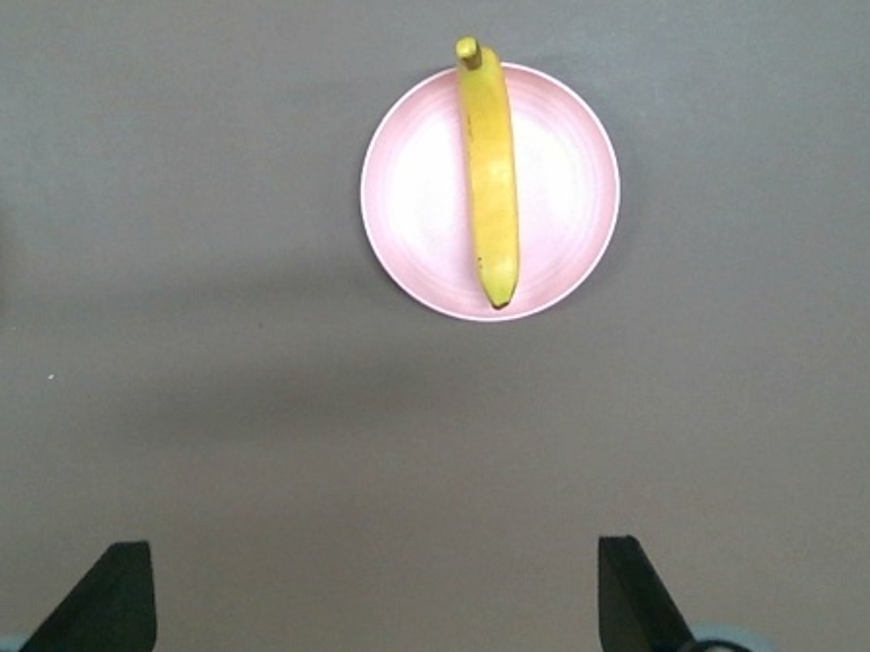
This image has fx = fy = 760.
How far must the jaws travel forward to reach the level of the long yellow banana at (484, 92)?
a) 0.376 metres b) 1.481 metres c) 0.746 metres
a
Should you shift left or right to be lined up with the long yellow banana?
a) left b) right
b
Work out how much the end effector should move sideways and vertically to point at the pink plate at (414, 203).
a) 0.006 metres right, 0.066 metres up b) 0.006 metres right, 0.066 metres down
a
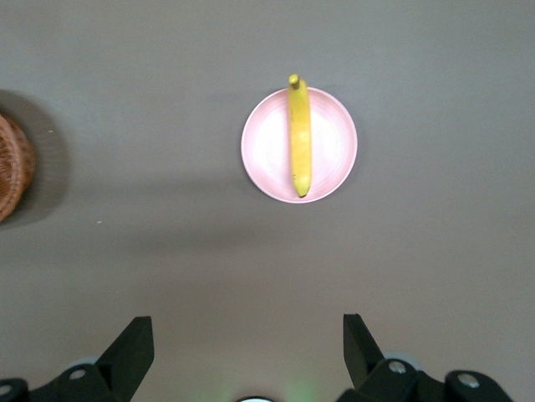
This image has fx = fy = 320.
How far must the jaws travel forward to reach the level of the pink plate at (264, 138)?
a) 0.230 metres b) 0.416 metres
b
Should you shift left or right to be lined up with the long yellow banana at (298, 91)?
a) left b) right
b
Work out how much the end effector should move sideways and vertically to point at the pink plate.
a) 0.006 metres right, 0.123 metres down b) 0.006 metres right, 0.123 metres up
b
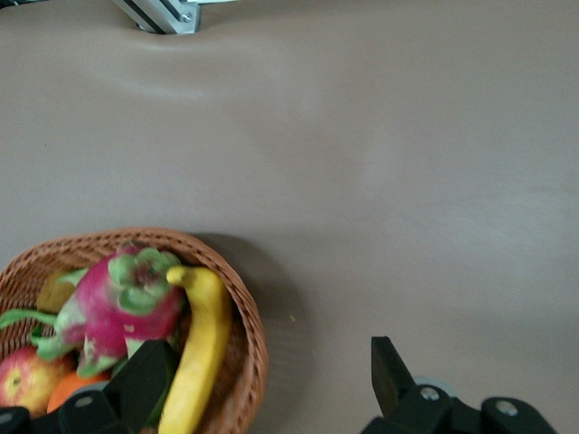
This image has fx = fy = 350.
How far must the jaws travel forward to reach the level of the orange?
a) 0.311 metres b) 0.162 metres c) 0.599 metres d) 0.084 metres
b
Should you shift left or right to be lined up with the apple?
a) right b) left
b
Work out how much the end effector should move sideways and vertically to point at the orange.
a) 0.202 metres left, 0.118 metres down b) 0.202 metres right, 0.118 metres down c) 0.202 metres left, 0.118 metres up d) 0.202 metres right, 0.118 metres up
a
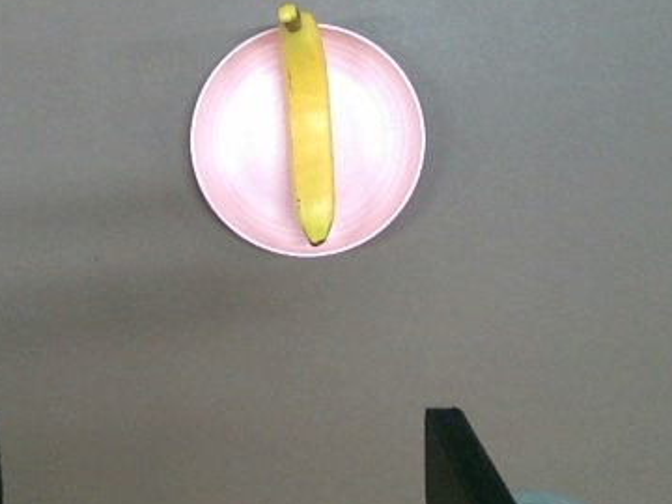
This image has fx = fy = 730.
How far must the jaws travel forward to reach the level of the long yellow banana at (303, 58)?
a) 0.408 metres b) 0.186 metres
a
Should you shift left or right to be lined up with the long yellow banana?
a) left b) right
b
